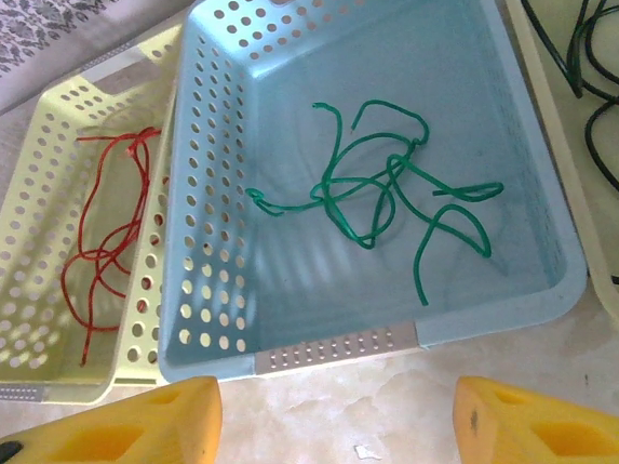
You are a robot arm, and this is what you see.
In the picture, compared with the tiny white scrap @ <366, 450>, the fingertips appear higher.
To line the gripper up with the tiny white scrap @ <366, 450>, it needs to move 18 mm to the right.
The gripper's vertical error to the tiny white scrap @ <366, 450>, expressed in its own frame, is 144 mm down.
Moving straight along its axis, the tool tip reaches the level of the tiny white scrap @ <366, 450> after 97 mm.
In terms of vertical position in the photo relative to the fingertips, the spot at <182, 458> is further down.
